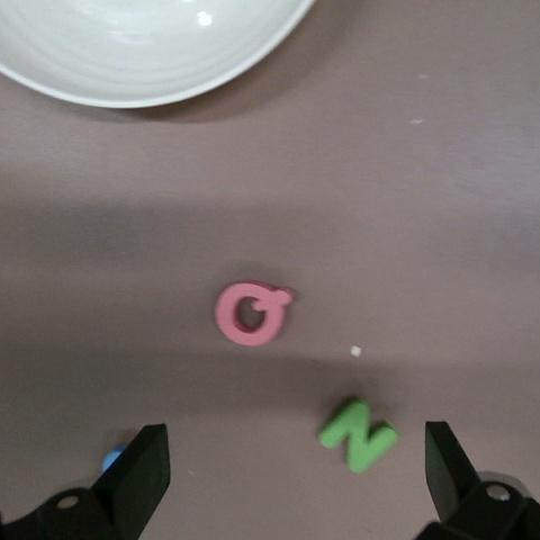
After exchanging the two side halves of this picture, would the left half contain the part of the plate at (101, 53)?
no

Would rotating the camera to the left push the plate at (101, 53) further from the centre of view?
no

